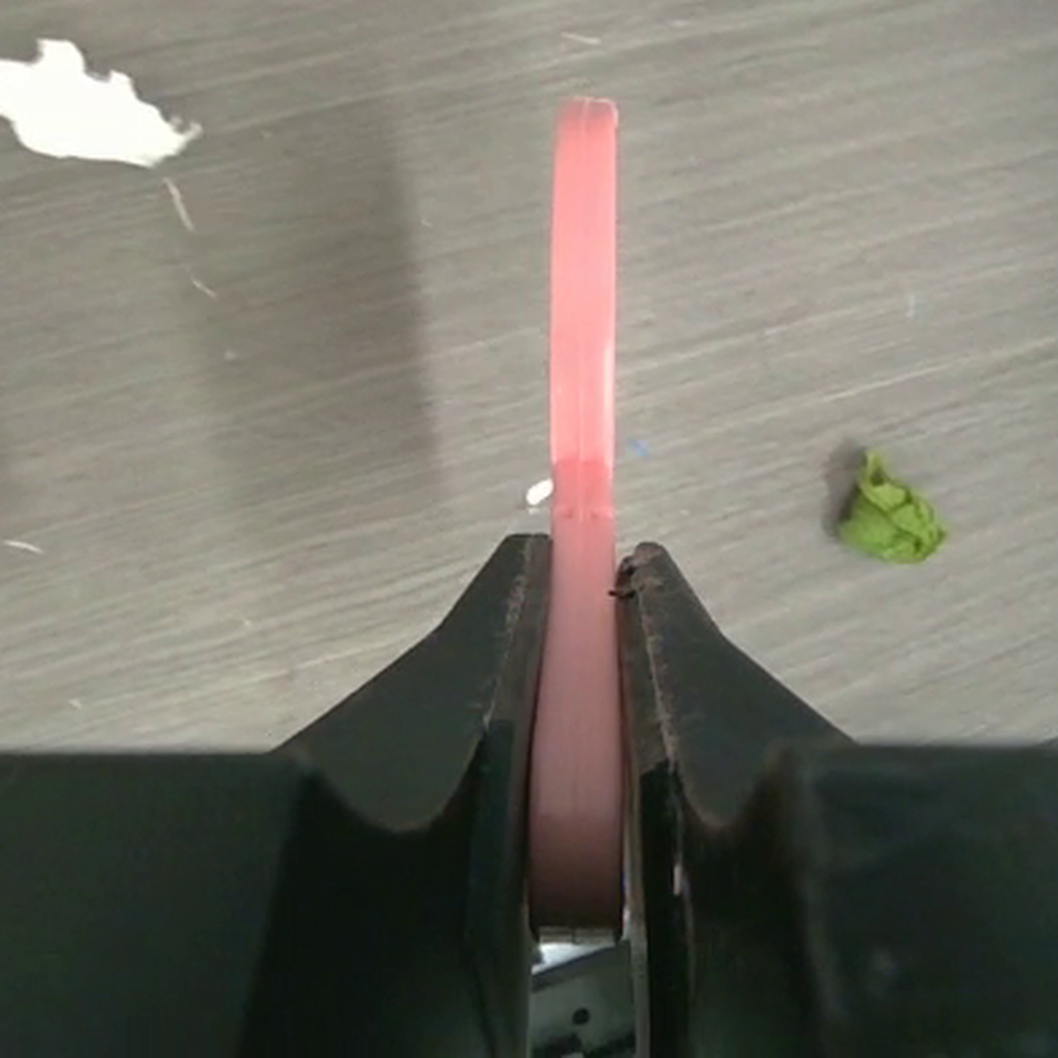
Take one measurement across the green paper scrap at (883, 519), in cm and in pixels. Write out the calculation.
Physical size ≈ 3.4 cm
Opposite edges: (855, 491), (924, 560)
Apparent size = √((924 - 855)² + (560 - 491)²) = 98 px
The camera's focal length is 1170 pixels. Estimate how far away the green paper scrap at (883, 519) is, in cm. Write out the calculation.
Depth = focal length × physical size / apparent size = 1170 × 3.4 / 98 = 40.6 cm
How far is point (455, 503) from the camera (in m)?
0.383
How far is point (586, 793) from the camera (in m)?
0.116
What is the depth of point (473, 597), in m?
0.121
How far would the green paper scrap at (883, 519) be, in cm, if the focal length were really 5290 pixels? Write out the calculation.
Depth = focal length × physical size / apparent size = 5290 × 3.4 / 98 = 183.5 cm
